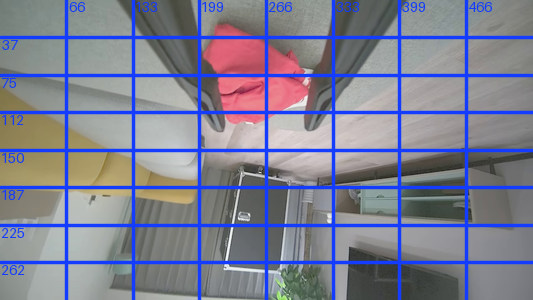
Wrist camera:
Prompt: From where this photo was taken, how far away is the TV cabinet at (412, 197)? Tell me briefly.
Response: I'd estimate 1.60 metres.

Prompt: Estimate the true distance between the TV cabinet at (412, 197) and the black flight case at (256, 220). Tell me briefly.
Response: Just about 1.70 metres.

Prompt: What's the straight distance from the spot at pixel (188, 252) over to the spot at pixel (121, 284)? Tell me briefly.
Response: Approximately 1.02 metres.

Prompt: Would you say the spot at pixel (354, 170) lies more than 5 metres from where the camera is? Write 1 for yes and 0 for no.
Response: 0

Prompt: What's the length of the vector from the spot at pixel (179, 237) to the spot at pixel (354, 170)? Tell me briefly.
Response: ~2.85 metres

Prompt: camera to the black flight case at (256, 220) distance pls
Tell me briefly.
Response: 2.55 metres.

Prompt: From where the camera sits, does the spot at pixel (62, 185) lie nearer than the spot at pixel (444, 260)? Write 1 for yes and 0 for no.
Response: 1

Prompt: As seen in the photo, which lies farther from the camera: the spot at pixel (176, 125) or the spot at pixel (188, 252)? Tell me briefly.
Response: It's the spot at pixel (188, 252).

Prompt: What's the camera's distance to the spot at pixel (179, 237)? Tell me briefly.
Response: Its depth is about 3.24 metres.

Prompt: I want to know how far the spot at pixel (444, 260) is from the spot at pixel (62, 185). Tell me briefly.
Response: roughly 2.70 metres

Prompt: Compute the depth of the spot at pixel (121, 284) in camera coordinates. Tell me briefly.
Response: Roughly 2.89 metres from the viewpoint.

